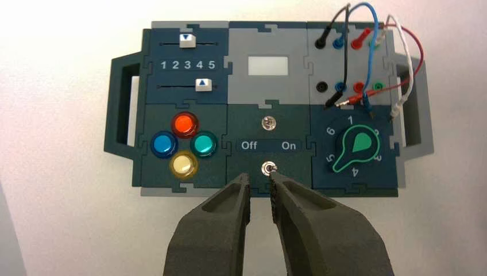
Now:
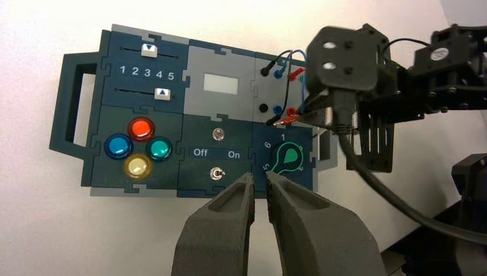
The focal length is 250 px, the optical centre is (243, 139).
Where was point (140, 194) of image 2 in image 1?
[187, 194]
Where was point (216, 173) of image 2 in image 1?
[268, 168]
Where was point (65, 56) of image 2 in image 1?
[112, 60]
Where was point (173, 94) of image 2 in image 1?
[215, 84]
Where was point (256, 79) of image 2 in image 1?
[311, 53]
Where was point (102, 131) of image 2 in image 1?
[148, 130]
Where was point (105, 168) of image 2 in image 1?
[153, 168]
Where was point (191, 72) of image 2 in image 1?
[233, 57]
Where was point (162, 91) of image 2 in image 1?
[201, 81]
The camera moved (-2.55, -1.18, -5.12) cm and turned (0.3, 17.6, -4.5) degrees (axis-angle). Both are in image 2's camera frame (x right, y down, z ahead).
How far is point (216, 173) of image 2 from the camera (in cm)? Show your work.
Match in image 1: (268, 168)
Lens distortion: small
Corrected for the turn = (268, 168) rotated by (-0.3, -17.6, 4.5) degrees = (188, 169)
Disparity in x = 188 − 216 = -28 px
Pixels from centre = 188 − 243 = -55 px
Depth = (focal length × move right − pixels from centre × move ahead) ÷ disparity = (250 × (-2.55) − (-55) × (-5.12)) ÷ (-28) = (-637.5 − 281.6) ÷ (-28) = -919.1 ÷ (-28) = 32.8 cm
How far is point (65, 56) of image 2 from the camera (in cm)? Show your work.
Match in image 1: (112, 60)
Lens distortion: small
Corrected for the turn = (112, 60) rotated by (-0.3, -17.6, 4.5) degrees = (1, 26)
Disparity in x = 1 − 65 = -64 px
Pixels from centre = 1 − 243 = -242 px
Depth = (focal length × move right − pixels from centre × move ahead) ÷ disparity = (250 × (-2.55) − (-242) × (-5.12)) ÷ (-64) = (-637.5 − 1239.04) ÷ (-64) = -1876.54 ÷ (-64) = 29.3 cm
